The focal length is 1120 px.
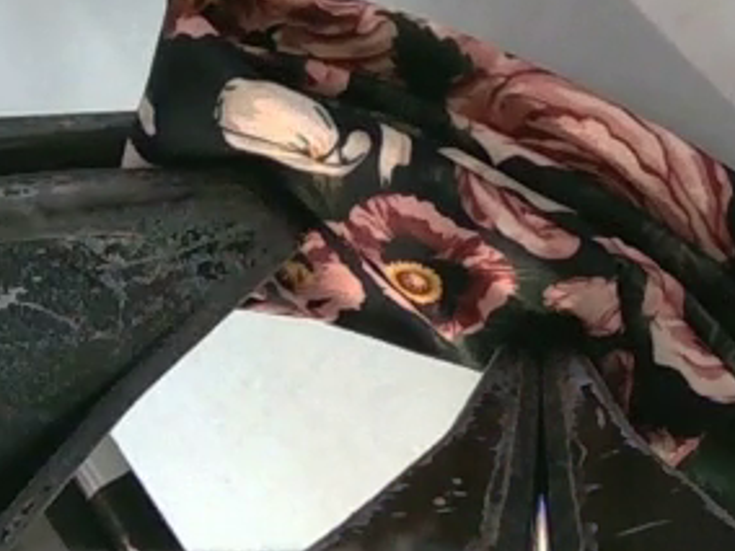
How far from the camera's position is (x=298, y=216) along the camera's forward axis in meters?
0.14

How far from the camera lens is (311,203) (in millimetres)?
132

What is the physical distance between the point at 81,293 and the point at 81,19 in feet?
0.33

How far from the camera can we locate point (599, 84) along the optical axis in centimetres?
13.5

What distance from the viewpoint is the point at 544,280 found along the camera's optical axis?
127 mm

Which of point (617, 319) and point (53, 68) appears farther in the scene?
point (53, 68)

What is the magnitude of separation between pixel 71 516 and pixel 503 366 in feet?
0.61

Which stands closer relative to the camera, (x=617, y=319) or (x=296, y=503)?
(x=617, y=319)

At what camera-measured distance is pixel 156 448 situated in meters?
0.26

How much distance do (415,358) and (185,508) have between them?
101 mm

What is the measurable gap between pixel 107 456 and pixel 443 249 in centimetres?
17.4

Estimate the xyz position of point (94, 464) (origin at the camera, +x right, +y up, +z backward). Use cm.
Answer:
(-6.4, -4.5, -28.4)

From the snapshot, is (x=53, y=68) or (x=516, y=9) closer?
(x=516, y=9)

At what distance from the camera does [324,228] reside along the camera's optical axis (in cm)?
13.6

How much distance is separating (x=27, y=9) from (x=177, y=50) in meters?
0.12

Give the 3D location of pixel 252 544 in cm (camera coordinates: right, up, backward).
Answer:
(-2.3, -5.7, -24.5)

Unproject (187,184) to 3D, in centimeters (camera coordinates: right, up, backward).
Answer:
(-2.0, 1.0, -13.0)

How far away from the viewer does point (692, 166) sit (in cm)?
12.2

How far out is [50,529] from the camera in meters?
0.29

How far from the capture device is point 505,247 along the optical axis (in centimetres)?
12.6

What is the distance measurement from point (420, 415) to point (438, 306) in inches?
2.20
